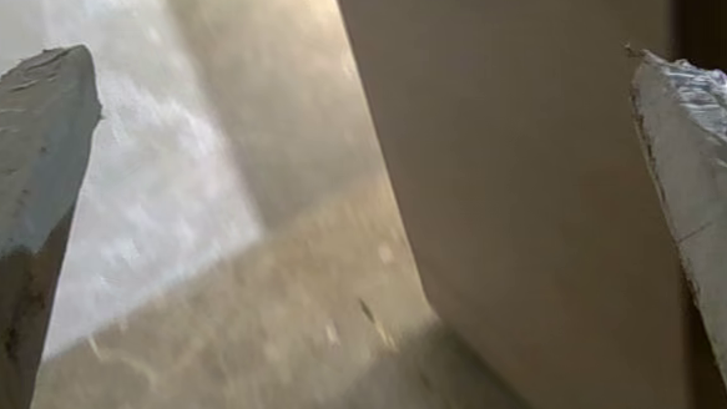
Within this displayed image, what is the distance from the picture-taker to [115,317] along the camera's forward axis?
73.6cm

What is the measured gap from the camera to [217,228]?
2.449 feet

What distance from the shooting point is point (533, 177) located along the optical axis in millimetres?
398

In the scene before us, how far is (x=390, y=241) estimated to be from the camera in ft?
2.52

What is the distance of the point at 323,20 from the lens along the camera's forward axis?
700 millimetres

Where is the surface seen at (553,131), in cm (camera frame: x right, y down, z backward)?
(8.3, -3.3, -35.7)

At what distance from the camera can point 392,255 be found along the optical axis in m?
0.75

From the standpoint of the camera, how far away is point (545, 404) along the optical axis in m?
0.56

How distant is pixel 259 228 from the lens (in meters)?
0.77

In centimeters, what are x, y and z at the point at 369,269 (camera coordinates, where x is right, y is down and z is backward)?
(0.5, 5.9, -74.3)

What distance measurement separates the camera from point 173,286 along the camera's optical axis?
752 mm
